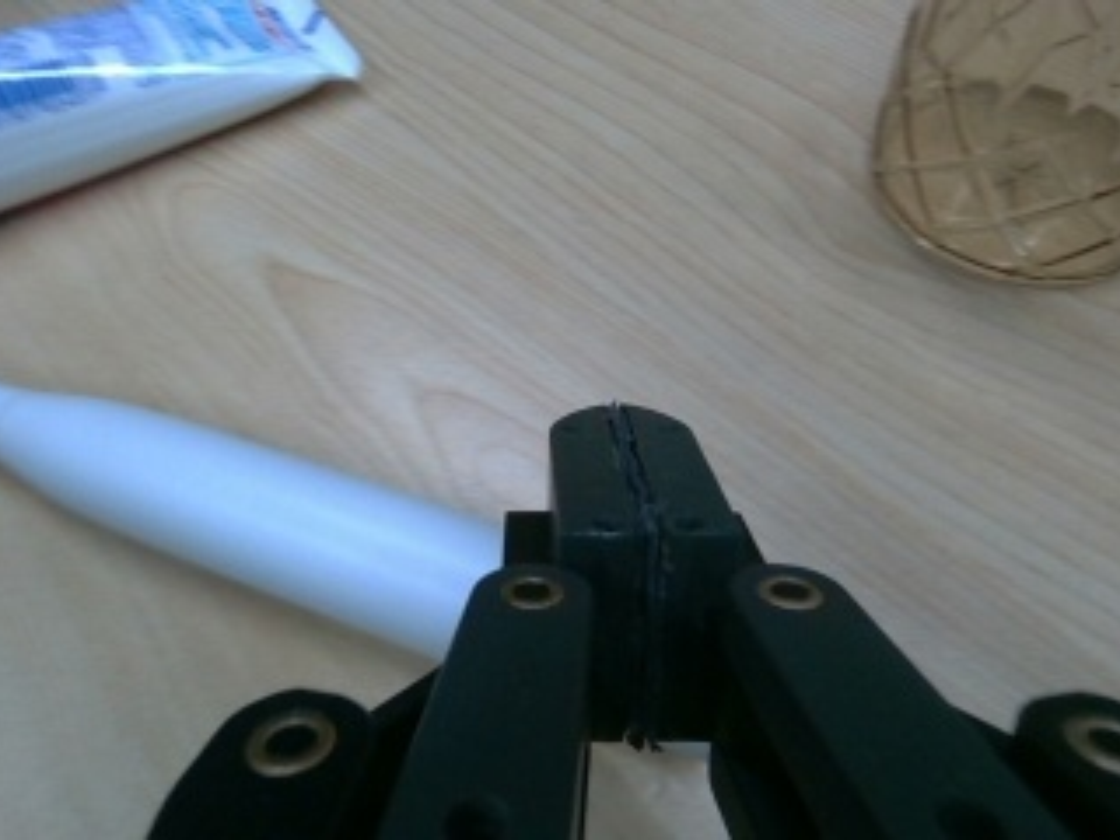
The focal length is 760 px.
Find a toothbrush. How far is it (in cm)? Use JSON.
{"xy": [376, 558], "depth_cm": 11.3}
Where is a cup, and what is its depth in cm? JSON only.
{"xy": [1083, 113], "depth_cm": 13.5}
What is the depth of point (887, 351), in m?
0.164
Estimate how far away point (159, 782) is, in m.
0.132
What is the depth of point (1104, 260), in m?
0.159
